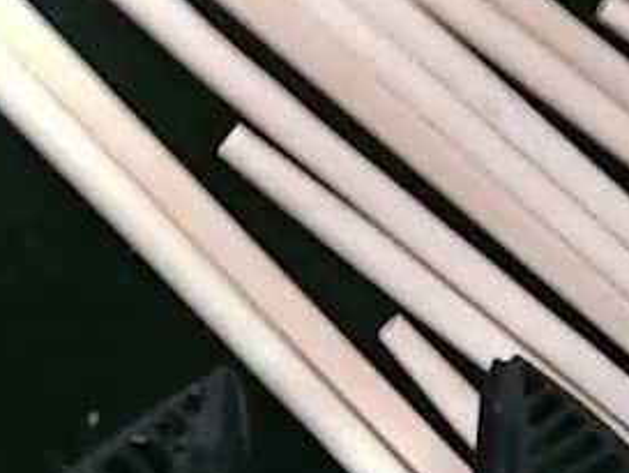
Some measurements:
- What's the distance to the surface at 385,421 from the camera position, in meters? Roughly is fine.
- 0.14 m
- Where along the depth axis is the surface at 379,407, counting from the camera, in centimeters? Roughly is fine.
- 14 cm
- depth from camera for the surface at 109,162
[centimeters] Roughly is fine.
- 13 cm
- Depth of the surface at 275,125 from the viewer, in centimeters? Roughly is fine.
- 14 cm
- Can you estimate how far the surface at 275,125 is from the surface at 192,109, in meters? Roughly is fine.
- 0.01 m
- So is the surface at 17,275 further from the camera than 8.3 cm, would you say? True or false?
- true
